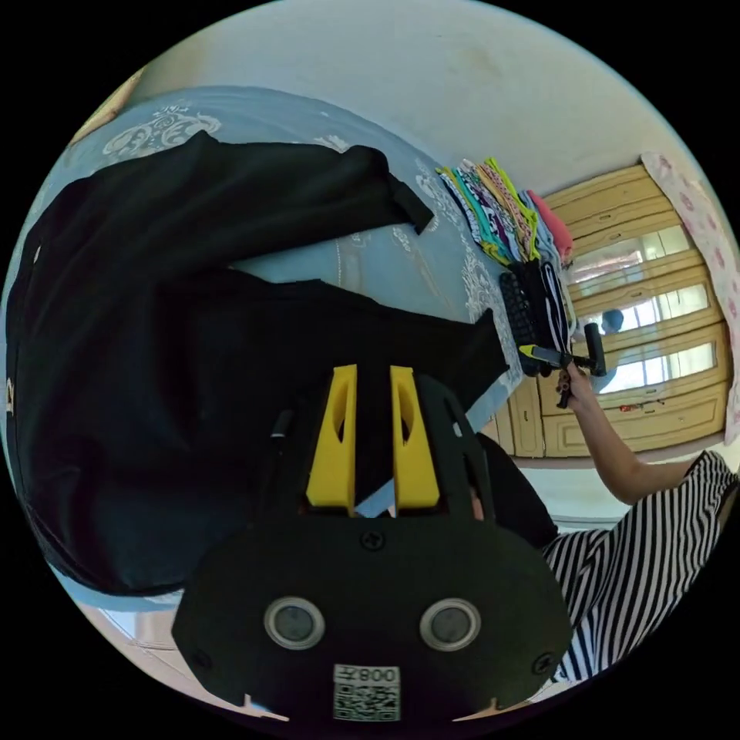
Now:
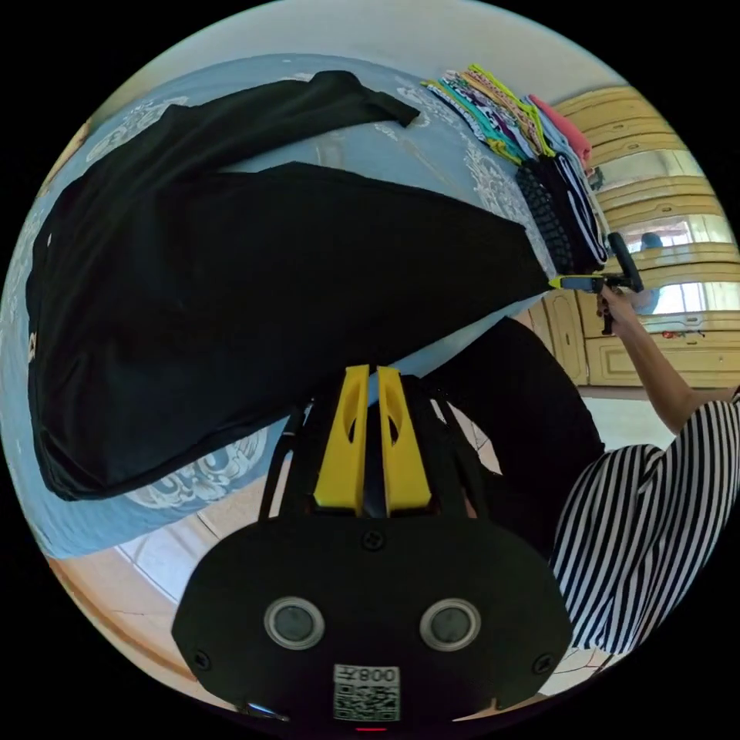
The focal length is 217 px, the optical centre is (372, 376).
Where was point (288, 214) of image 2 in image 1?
[310, 361]
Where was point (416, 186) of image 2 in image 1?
[418, 315]
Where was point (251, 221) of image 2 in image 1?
[276, 366]
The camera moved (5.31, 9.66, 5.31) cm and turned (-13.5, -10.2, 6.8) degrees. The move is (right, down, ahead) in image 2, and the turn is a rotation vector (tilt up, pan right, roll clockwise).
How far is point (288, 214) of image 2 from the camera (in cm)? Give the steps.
Match in image 1: (310, 361)
Lens distortion: too large to triangulate
Depth by eye ~ 17.0 cm
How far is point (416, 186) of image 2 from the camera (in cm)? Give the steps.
Match in image 1: (418, 315)
Lens distortion: too large to triangulate
Depth by eye ~ 25.5 cm
